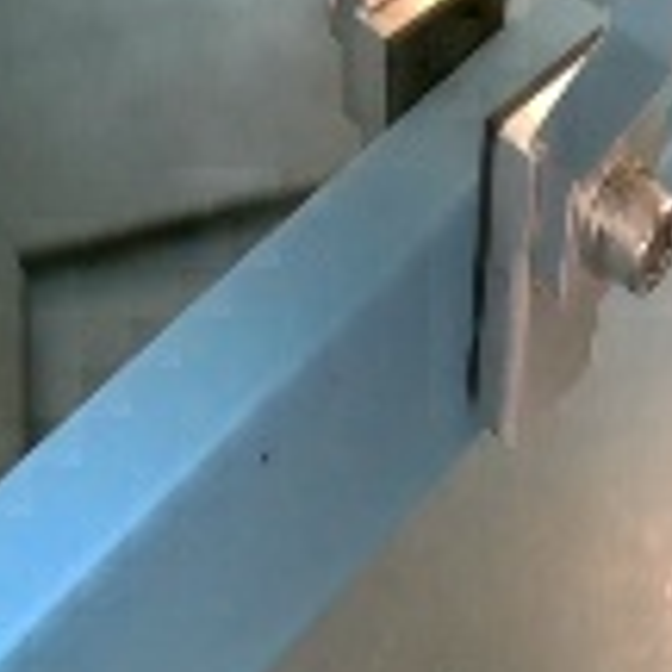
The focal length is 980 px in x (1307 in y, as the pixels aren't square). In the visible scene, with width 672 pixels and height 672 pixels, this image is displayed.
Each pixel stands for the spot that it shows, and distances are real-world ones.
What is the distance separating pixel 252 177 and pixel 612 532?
0.139 m

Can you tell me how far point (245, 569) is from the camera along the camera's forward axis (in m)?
0.129

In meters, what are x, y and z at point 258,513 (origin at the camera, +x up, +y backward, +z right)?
(-0.017, -0.127, -0.010)

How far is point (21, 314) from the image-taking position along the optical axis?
297mm

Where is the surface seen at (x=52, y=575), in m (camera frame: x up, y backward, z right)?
(-0.020, -0.111, -0.032)

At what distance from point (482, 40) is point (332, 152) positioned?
0.160 meters

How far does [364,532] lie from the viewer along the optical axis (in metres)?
0.146

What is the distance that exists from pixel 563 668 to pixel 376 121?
12.4 cm

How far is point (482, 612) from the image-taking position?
23.9 centimetres

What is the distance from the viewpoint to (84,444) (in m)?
0.120

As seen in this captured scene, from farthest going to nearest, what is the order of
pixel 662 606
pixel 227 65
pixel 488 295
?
pixel 227 65, pixel 662 606, pixel 488 295

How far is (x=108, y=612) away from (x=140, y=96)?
0.693ft

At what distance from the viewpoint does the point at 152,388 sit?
12.4cm

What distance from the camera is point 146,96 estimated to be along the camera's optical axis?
30.9 centimetres

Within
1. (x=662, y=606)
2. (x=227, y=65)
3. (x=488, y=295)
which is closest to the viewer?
(x=488, y=295)

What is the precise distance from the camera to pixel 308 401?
0.126 meters

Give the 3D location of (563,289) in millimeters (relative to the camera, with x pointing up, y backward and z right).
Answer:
(5, -134, 31)

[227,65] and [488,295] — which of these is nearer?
[488,295]

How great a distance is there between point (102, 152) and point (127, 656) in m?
0.206

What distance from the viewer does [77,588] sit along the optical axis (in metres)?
0.111

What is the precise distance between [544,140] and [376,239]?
2.4cm
